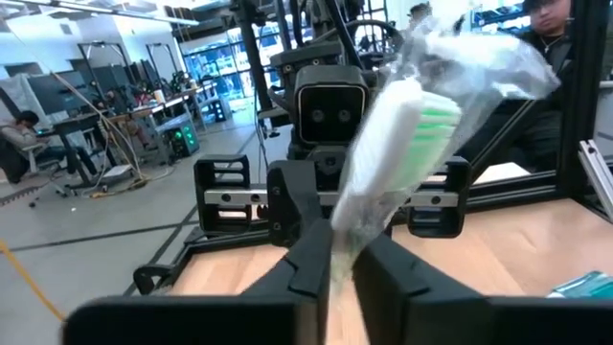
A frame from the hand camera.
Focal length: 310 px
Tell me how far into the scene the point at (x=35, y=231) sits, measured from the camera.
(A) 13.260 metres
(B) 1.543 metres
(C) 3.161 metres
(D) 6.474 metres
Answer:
C
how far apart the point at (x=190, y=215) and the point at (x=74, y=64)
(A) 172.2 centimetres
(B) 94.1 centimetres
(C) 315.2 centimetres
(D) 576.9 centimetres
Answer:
C
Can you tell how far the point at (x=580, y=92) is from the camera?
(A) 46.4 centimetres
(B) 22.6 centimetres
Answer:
A
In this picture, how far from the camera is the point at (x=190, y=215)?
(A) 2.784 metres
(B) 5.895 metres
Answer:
A
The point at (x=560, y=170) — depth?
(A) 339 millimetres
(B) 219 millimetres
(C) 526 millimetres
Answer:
C
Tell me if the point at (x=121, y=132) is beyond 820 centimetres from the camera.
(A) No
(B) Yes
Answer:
A
